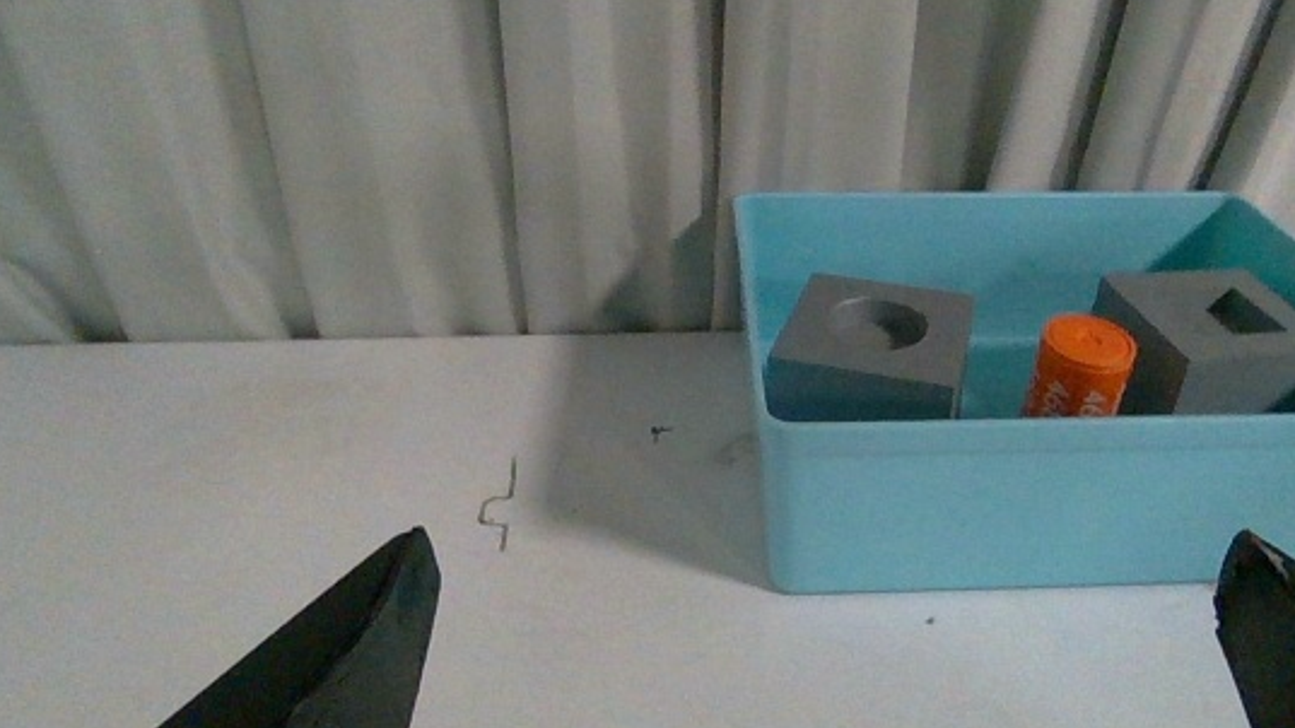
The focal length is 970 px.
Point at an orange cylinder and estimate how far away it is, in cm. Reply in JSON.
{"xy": [1088, 350], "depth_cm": 45.1}
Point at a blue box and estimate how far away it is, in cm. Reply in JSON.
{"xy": [992, 495], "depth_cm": 40.4}
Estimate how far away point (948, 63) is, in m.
0.560
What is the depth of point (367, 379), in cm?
58.8
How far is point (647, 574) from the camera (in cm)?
45.1
